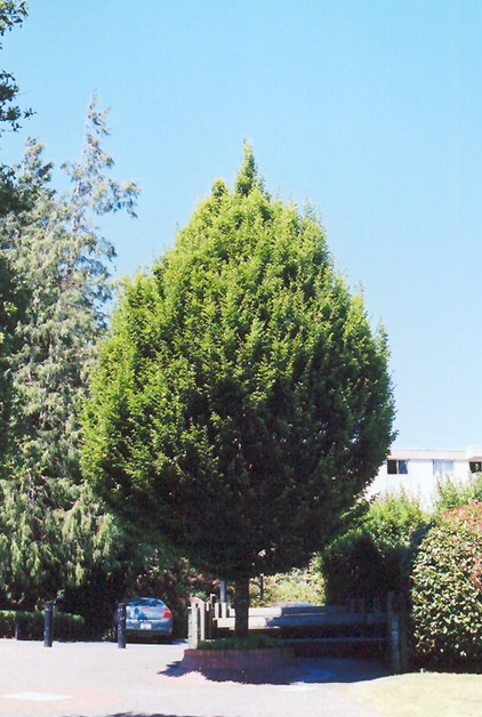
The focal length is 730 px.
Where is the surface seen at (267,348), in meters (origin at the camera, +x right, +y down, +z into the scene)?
(0.55, -0.20, 15.02)

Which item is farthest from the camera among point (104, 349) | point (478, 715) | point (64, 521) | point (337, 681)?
point (64, 521)

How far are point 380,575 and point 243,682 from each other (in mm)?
7177

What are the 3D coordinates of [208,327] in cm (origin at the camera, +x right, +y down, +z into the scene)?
(-68, -65, 1525)

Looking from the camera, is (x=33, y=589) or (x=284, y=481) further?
(x=33, y=589)

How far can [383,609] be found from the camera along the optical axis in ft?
59.7

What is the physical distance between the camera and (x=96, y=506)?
2869 cm

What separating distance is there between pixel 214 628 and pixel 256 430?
248 inches

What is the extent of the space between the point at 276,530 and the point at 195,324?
15.1 feet

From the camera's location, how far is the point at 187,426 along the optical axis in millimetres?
15090

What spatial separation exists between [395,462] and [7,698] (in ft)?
180

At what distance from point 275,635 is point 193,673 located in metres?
4.86

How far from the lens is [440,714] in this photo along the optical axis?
405 inches

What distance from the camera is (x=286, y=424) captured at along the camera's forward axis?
14.6 meters

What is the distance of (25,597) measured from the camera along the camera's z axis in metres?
29.1

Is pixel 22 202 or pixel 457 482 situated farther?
pixel 457 482

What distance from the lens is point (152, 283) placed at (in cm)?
1690

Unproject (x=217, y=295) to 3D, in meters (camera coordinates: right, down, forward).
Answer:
(-0.50, -1.36, 15.72)

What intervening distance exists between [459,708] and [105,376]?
10531 millimetres

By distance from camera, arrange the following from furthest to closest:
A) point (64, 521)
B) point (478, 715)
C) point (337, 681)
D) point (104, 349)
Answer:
1. point (64, 521)
2. point (104, 349)
3. point (337, 681)
4. point (478, 715)

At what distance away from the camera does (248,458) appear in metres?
15.2

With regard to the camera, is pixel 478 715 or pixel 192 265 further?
pixel 192 265

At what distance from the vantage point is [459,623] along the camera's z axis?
14.2 meters
